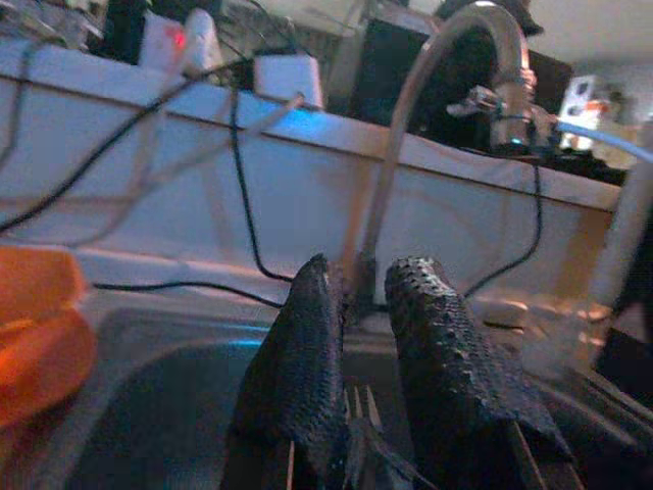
<question>Taking 15cm as the threshold, is the surface at [407, 282] beyond it from the camera? Write 1 for yes and 0 for no.</question>
<answer>0</answer>
<question>distance camera the surface at [127, 303]
Report lengths in centimetres.</question>
<answer>Looks like 41.5cm.</answer>
<question>Guess how far the surface at [212, 270] is from the lens. Report lengths in centimetres.</question>
<answer>About 46.7cm.</answer>
<question>Which is closer to where the photo was taken from, the surface at [590, 351] or the surface at [279, 404]?</question>
<answer>Closer: the surface at [279, 404]</answer>
<question>Kindly provide the distance between the surface at [127, 303] and the surface at [377, 29]. Report lengths in centimetres.</question>
<answer>About 44.3cm, straight-line.</answer>
<question>Between the surface at [377, 29] and the surface at [306, 129], which is further from where the shot was taken?</question>
<answer>The surface at [377, 29] is farther.</answer>
<question>Calculate the distance from the surface at [279, 404] to the surface at [306, 129]. Report lengths in centimetres.</question>
<answer>About 41.7cm, straight-line.</answer>
